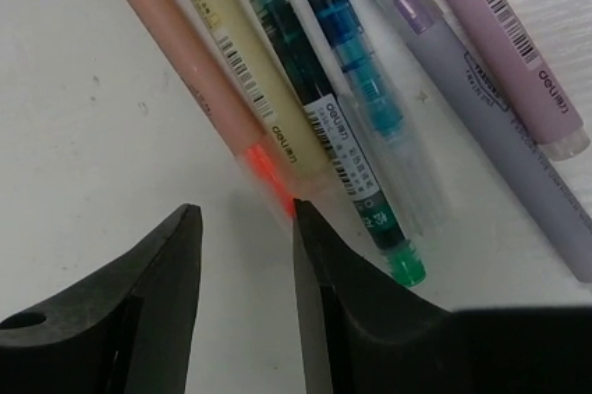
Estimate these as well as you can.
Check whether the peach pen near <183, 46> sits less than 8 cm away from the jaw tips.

yep

